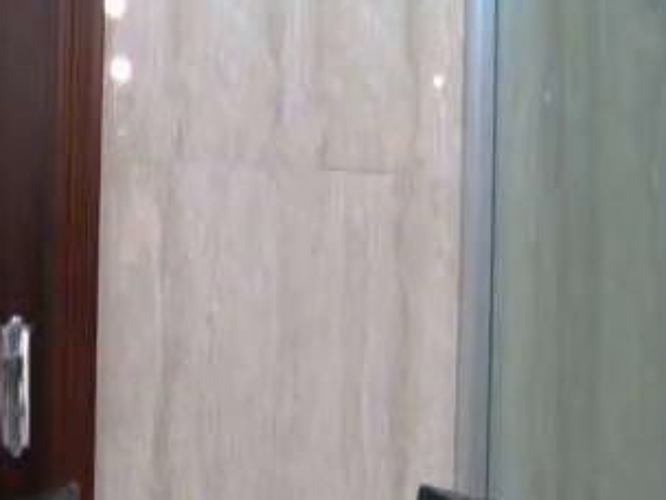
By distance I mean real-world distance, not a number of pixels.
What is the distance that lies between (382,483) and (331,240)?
26.7cm

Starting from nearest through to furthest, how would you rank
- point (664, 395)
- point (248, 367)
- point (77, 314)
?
1. point (664, 395)
2. point (77, 314)
3. point (248, 367)

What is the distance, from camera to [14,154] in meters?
0.97

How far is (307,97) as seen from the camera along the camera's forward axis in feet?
3.31

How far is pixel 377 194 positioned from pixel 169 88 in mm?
311

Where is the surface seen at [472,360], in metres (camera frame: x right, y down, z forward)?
(0.191, 0.117, 1.052)

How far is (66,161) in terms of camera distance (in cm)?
88.9

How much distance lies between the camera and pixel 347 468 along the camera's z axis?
1013 millimetres

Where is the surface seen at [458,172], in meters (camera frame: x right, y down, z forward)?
(0.174, -0.083, 1.066)

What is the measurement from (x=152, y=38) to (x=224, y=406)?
0.39 m

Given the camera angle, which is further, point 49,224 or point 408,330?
point 408,330

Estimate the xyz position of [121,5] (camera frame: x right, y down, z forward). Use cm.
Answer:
(-28.5, -24.8, 93.6)

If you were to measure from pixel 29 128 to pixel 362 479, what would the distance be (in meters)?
0.61

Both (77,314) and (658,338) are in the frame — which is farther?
(77,314)

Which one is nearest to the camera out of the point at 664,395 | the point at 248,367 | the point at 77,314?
the point at 664,395

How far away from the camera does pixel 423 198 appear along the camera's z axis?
105.3cm

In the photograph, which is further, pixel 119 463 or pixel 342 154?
pixel 342 154

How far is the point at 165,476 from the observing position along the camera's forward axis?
36.91 inches

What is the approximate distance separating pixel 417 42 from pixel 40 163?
557 mm

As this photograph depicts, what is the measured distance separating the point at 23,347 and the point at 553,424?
0.72 metres

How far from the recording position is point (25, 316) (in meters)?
0.97

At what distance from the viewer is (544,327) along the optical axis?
99.4 centimetres

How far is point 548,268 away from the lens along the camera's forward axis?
990 millimetres
